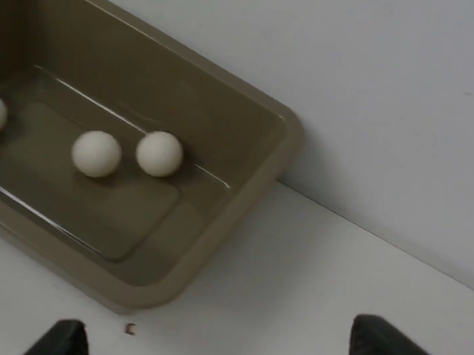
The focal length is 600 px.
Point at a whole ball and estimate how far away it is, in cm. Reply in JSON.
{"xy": [97, 153], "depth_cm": 49.9}
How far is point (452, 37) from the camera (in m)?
0.411
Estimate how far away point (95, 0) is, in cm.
52.7
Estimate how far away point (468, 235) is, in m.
0.518
